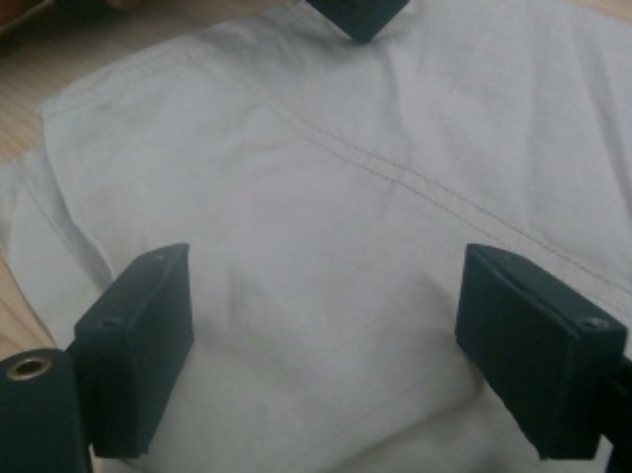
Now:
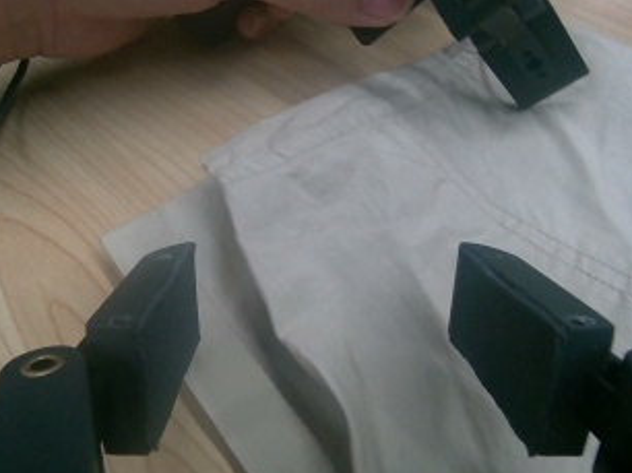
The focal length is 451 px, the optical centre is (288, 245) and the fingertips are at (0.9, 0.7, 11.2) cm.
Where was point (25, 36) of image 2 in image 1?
out of view
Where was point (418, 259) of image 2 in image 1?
[213, 169]
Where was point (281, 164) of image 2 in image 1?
[95, 98]
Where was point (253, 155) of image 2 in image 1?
[73, 95]
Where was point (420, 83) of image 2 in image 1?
[257, 28]
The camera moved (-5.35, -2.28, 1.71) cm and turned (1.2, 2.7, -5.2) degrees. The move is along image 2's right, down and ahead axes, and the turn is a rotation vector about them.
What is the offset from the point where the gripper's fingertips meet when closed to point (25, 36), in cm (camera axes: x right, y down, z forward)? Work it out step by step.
Same point in image 1: out of view, so can't triangulate
Estimated depth ≈ 13.9 cm
Right of the camera = (x - centre x) * depth / focal length = (25 - 288) * 13.9 / 451 = -8.1 cm
Down from the camera = (y - centre y) * depth / focal length = (36 - 245) * 13.9 / 451 = -6.4 cm
Offset = (right, down, depth) - fingertips = (-8.1, -6.4, 13.9) - (0.9, 0.7, 11.2) = (-9.0, -7.1, 2.7) cm
Between the fingers? no
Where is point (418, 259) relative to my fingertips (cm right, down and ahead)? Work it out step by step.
Same point in image 1: (213, 169)
Lens distortion: small
Without the rotation = (213, 169) rotated by (-1.2, -2.7, 5.2) degrees = (198, 171)
Parallax in x = 198 - 418 = -220 px
Pixels from centre = 198 - 288 = -90 px
Depth = (focal length * move right - pixels from centre * move ahead) / parallax = (451 * (-5.35) - (-90) * 1.71) / (-220) = (-2412.85 - (-153.9)) / (-220) = -2258.95 / (-220) = 10.3 cm
Right of the camera = (x - centre x) * depth / focal length = (418 - 288) * 10.3 / 451 = 3.0 cm
Down from the camera = (y - centre y) * depth / focal length = (259 - 245) * 10.3 / 451 = 0.3 cm
Offset = (right, down, depth) - fingertips = (3.0, 0.3, 10.3) - (0.9, 0.7, 11.2) = (2.1, -0.4, -0.9) cm
Between the fingers? maybe
